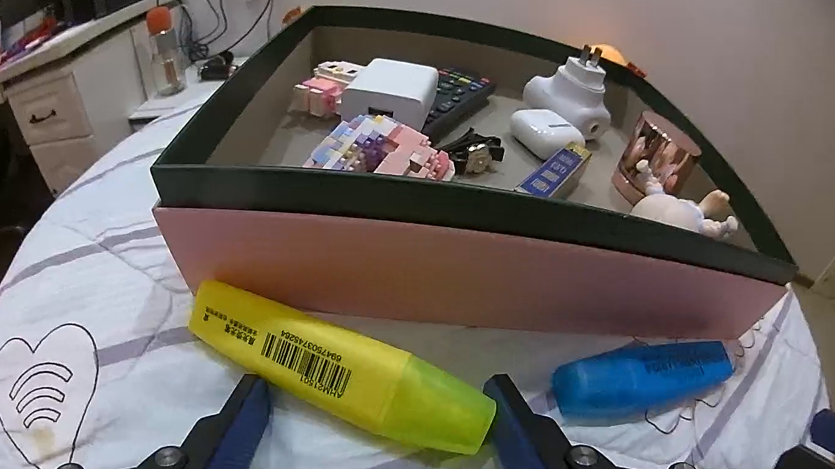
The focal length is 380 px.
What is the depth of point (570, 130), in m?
0.20
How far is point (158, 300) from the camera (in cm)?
13.2
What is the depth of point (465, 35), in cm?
24.6
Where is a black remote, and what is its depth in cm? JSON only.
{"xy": [461, 93], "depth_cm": 22.0}
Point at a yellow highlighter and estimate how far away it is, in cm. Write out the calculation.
Position in the image: (376, 386)
Edges: (324, 409), (354, 331)
Size in pixels = sqrt((354 - 324)**2 + (409 - 331)**2) = 84 px
Real size ~ 2.4 cm
Distance = focal length * real size / size in pixels = 380 * 2.4 / 84 = 10.9 cm
